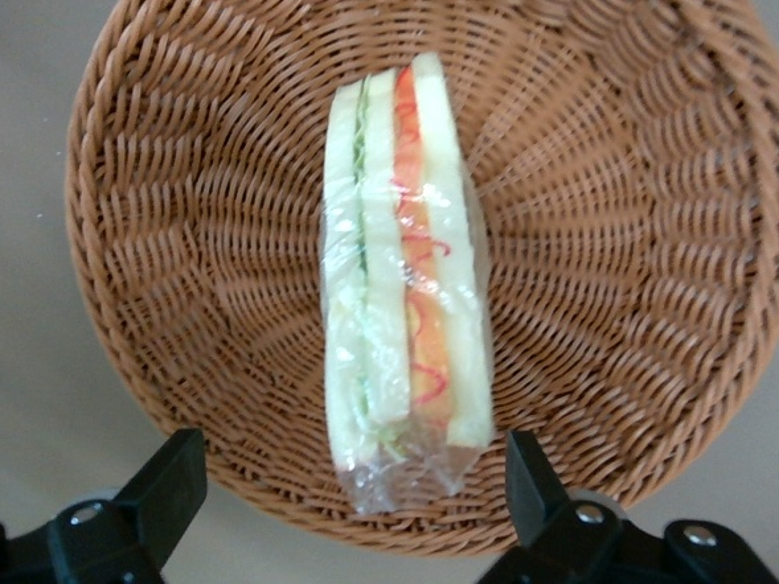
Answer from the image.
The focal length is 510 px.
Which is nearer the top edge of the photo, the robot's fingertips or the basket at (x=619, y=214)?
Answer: the basket at (x=619, y=214)
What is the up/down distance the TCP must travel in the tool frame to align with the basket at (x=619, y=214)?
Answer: up: 67mm
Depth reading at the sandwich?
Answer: 155mm
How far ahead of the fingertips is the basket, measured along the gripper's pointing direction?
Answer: 80mm
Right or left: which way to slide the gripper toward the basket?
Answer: right
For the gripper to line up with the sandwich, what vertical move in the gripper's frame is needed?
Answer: up: 51mm
